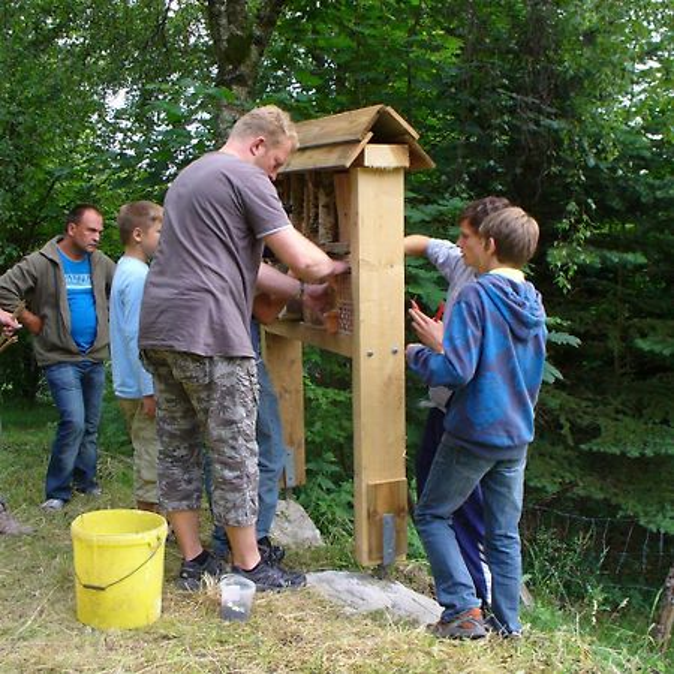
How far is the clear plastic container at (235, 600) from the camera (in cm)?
340.6
